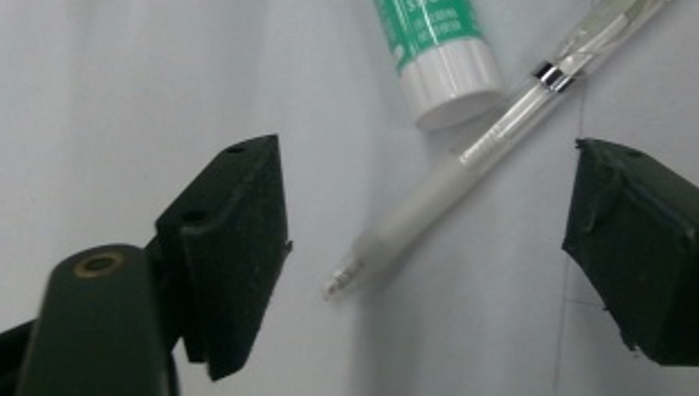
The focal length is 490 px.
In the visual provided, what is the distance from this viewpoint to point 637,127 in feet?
0.422

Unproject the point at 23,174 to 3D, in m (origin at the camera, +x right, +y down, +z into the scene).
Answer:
(-0.111, -0.008, 0.178)

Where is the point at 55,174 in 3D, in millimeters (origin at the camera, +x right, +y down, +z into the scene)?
(-99, -8, 175)

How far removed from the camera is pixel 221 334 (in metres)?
0.083

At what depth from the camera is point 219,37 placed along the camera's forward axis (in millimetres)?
164

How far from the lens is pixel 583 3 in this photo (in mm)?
137

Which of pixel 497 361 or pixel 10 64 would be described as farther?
pixel 10 64

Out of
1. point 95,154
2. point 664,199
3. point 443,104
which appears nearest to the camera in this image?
point 664,199

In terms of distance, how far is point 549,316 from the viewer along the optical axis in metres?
0.129

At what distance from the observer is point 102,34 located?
176 millimetres

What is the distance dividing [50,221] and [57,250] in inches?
0.41

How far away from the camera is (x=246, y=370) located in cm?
15.0

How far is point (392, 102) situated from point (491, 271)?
5.8cm

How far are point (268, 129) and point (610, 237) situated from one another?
0.104 m

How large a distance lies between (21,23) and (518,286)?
19.1 cm

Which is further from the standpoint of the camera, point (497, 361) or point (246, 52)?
point (246, 52)

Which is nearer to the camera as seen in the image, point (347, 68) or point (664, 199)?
point (664, 199)

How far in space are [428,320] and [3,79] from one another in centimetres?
16.9

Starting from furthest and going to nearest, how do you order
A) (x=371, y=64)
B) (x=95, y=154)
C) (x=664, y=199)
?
1. (x=95, y=154)
2. (x=371, y=64)
3. (x=664, y=199)

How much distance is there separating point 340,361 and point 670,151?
110 mm

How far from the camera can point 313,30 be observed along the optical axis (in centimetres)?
15.6

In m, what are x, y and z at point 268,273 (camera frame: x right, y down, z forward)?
(-0.016, 0.015, 0.101)

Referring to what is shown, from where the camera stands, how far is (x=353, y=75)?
0.496ft
